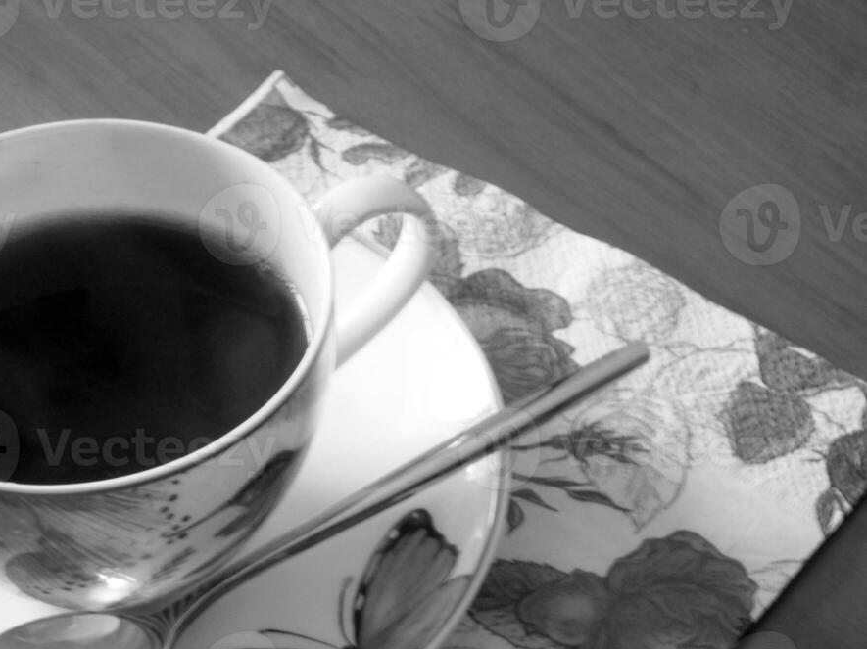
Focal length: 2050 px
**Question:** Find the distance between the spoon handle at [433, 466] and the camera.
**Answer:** 36.1 cm

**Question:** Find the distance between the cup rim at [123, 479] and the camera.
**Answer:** 31.8 cm

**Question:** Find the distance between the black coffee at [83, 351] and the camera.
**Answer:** 37.1 cm

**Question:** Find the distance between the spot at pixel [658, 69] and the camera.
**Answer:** 44.6 cm

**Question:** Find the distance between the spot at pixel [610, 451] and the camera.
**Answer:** 38.7 cm

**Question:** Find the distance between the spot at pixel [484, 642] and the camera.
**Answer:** 36.4 cm

